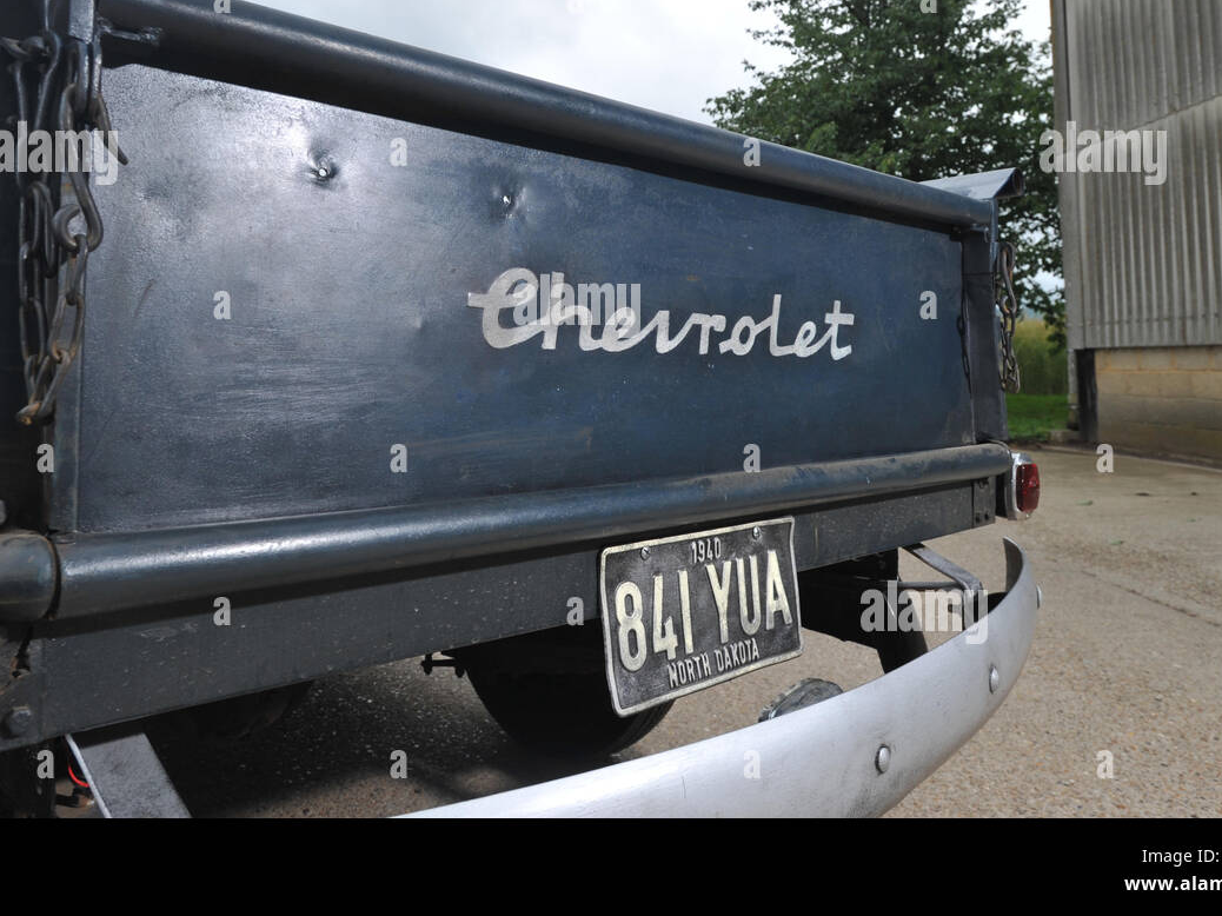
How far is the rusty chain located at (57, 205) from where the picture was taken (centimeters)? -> 84.5 cm
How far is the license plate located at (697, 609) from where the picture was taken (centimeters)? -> 126.1 cm
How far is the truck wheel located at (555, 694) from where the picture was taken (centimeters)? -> 181.0 cm
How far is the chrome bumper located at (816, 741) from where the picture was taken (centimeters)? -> 108.9 cm
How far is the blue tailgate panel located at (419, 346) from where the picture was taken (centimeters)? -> 108.9 cm
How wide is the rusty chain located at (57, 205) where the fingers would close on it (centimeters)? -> 6.0 cm
